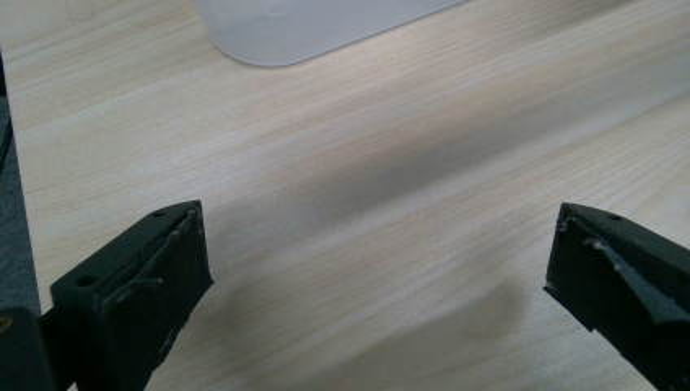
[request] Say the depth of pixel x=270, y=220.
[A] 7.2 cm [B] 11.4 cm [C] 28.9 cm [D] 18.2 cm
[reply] [B]
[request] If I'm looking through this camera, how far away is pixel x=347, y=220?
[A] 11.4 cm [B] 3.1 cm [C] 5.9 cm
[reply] [A]
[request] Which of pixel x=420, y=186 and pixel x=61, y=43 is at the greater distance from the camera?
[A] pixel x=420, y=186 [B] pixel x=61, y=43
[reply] [B]
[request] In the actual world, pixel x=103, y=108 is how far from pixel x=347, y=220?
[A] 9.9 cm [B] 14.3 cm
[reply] [A]
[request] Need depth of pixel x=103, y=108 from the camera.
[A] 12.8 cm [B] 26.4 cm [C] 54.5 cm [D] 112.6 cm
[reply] [A]
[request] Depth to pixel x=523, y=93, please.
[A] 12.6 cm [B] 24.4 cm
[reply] [A]
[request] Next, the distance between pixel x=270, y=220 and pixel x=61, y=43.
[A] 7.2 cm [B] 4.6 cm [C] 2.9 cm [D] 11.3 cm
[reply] [D]
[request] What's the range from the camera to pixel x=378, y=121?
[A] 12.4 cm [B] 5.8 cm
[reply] [A]
